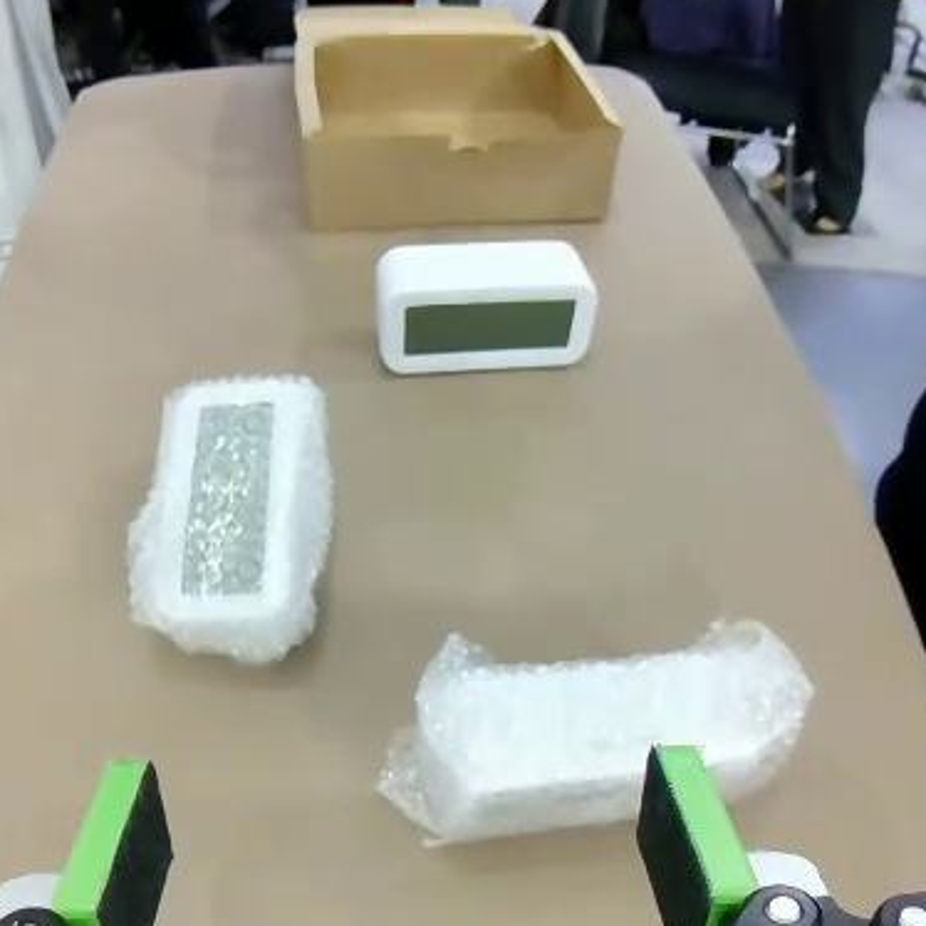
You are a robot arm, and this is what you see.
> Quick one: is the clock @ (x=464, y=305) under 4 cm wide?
no
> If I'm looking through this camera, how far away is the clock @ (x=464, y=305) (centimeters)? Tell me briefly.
Along the camera's viewing axis, the clock @ (x=464, y=305) is 53.8 cm out.
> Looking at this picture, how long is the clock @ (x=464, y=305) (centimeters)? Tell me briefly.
In the real world, the longest dimension of the clock @ (x=464, y=305) is about 13.7 cm.
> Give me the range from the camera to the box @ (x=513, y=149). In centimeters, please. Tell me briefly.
The box @ (x=513, y=149) has a depth from the camera of 62.9 cm.
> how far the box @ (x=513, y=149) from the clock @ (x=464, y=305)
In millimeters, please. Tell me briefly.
A straight line from the box @ (x=513, y=149) to the clock @ (x=464, y=305) would be 178 mm long.
